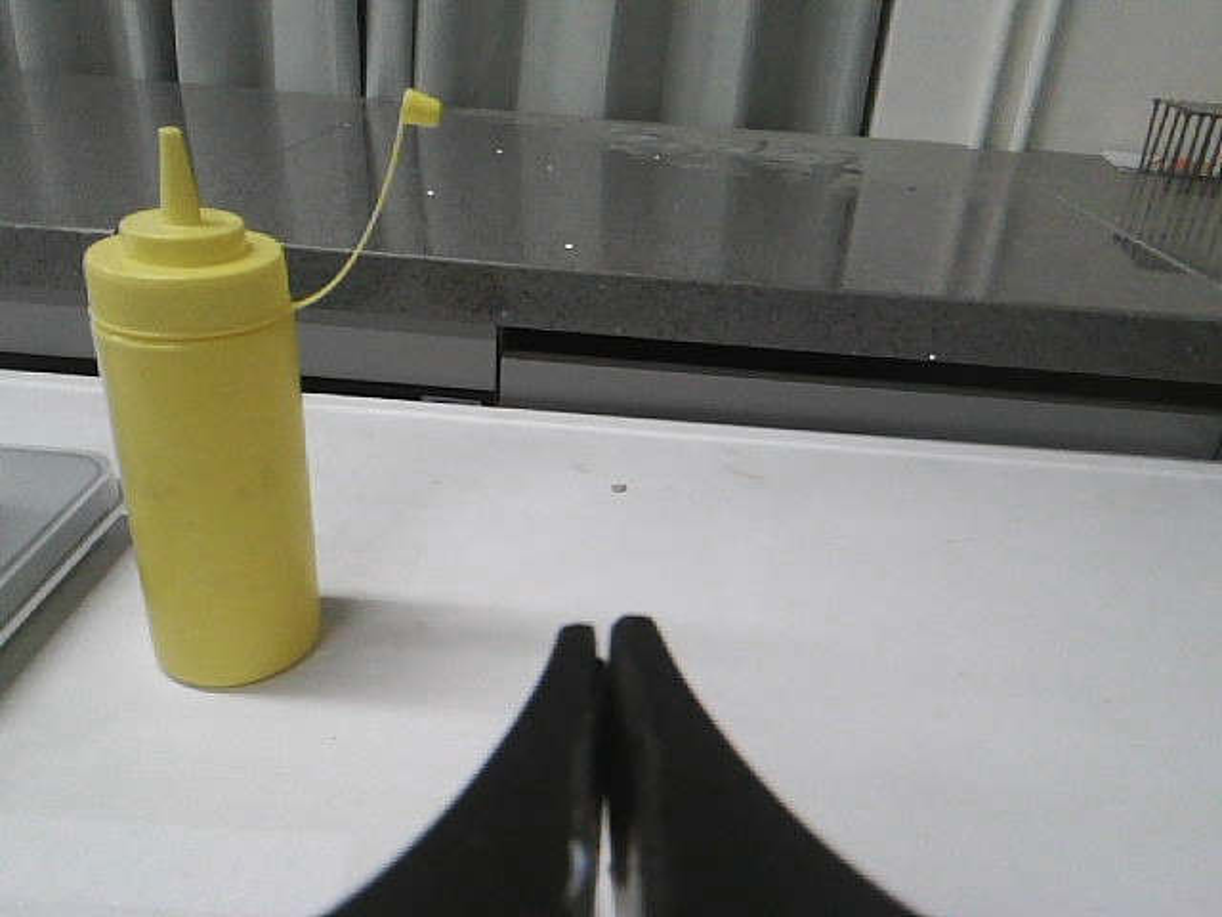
| the scale vs the bottle nearer | the bottle |
| true length of the bottle | 195 mm |
| true distance the scale at (62, 501) to the bottle at (193, 316) | 165 mm |
